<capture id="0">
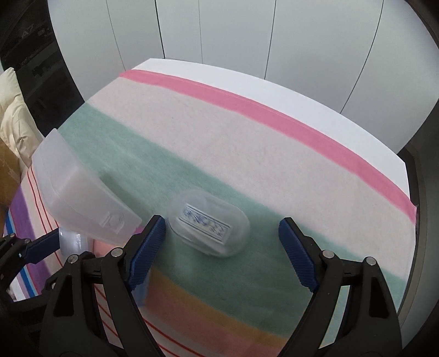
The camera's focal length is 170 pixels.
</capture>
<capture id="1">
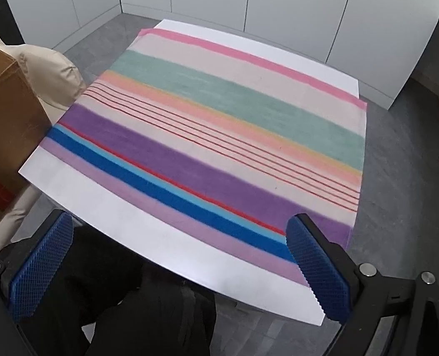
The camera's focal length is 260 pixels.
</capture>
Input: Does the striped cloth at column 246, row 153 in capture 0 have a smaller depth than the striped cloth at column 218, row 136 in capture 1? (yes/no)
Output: Yes.
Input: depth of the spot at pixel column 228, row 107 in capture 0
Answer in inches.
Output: ~7.3 in.
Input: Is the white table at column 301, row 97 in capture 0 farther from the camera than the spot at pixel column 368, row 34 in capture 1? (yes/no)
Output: No.
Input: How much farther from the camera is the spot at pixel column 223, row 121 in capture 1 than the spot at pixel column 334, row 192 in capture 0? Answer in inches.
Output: 12.2 in.
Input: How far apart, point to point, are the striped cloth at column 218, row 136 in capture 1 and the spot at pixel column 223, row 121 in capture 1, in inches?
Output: ~1.3 in.
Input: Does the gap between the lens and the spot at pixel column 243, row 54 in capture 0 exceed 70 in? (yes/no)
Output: No.
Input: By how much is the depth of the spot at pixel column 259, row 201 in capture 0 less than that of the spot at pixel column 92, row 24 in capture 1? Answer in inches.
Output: 43.9 in.
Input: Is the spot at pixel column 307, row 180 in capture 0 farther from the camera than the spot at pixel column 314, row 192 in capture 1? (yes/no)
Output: No.
